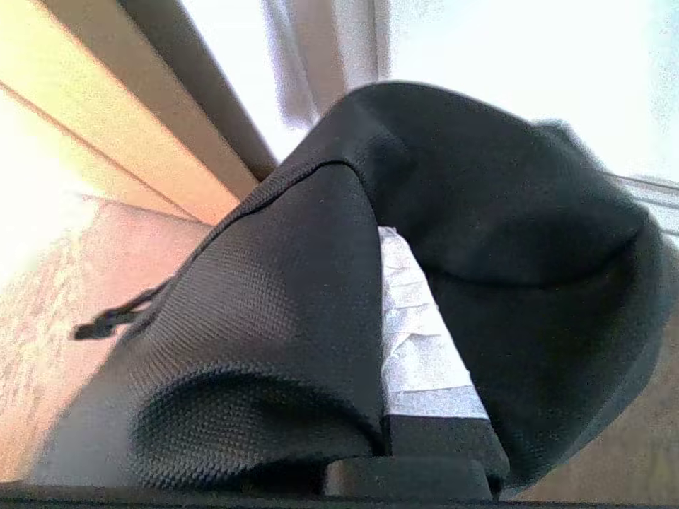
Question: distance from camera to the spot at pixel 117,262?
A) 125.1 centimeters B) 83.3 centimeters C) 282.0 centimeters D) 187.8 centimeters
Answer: B

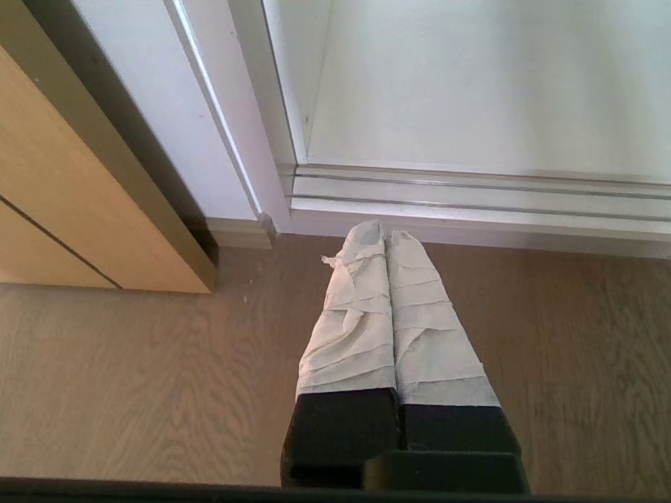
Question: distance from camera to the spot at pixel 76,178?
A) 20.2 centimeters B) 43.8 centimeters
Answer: B

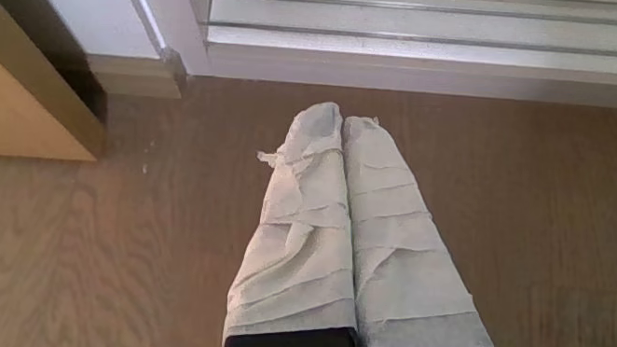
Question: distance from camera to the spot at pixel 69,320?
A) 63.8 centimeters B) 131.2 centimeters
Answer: A

